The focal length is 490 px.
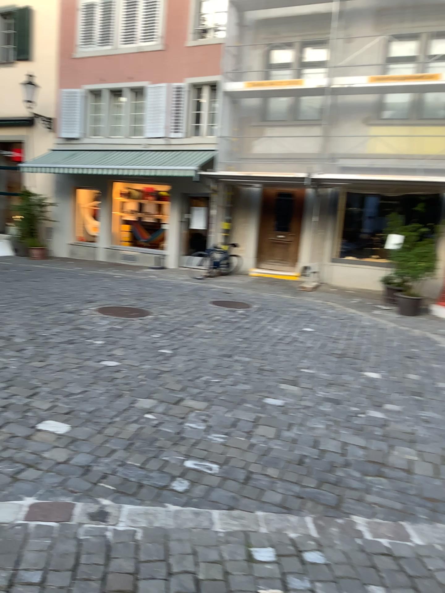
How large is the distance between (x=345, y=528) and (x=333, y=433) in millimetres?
1072

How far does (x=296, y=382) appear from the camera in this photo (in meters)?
4.41

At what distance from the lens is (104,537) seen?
2051 mm

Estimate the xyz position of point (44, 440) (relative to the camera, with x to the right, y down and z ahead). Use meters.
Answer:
(-1.04, 0.88, 2.87)

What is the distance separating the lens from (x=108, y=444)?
114 inches

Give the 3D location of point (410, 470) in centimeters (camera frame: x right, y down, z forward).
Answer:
(113, 108, 294)

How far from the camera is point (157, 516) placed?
7.36 feet

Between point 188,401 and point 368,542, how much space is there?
1.79m

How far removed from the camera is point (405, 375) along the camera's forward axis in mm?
4949

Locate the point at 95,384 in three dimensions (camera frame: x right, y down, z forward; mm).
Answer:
(-991, 740, 3844)

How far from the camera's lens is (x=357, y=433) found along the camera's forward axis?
3.40 m

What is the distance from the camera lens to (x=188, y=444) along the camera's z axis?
9.82ft

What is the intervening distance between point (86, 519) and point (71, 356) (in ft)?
8.13

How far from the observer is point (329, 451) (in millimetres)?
3074

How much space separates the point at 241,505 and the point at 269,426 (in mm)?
999

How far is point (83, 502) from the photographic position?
7.54 ft
